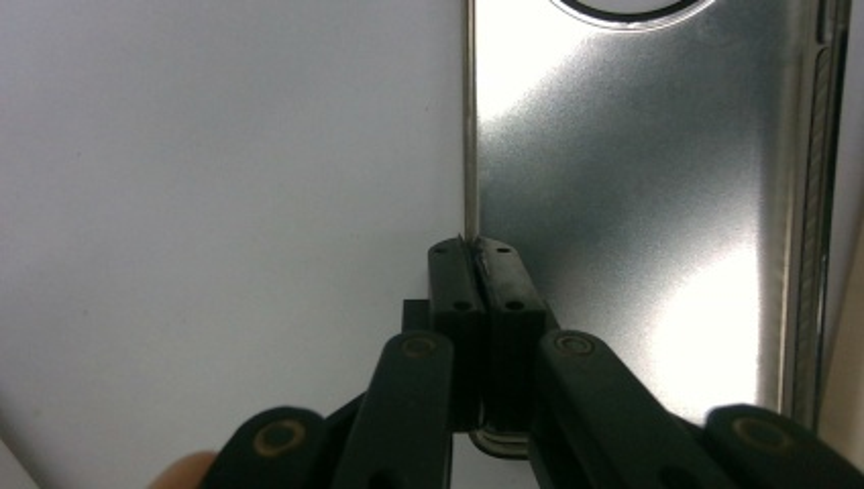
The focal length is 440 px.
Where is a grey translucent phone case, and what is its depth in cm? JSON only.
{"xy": [653, 117], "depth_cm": 10.7}
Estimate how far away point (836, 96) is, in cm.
10.2
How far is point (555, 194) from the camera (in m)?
0.110
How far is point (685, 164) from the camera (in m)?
0.107
